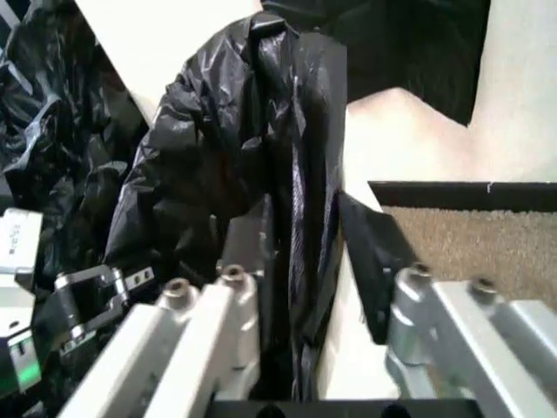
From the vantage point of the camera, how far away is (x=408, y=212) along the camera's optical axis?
59.2cm

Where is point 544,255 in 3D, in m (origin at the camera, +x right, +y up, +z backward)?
(0.439, -0.055, -0.456)

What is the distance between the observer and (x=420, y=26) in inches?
14.39

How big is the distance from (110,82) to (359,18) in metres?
0.598

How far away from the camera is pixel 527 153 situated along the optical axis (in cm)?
44.5

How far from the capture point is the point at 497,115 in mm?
429

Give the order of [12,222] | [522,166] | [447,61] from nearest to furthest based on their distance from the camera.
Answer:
[12,222] < [447,61] < [522,166]

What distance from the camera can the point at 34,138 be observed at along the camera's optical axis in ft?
1.947

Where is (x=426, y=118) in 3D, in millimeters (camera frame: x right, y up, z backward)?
(258, 118, -479)

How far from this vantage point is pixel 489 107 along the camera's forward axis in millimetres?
427

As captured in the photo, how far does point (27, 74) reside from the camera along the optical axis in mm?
655

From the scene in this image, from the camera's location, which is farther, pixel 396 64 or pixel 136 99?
pixel 136 99

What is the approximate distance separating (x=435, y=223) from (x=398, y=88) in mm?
227

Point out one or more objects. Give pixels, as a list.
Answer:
- bag [291,217]

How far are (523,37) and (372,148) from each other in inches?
9.70

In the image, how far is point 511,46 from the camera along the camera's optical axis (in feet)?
1.222

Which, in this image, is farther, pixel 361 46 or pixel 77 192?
pixel 77 192

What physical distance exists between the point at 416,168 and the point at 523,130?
0.532ft
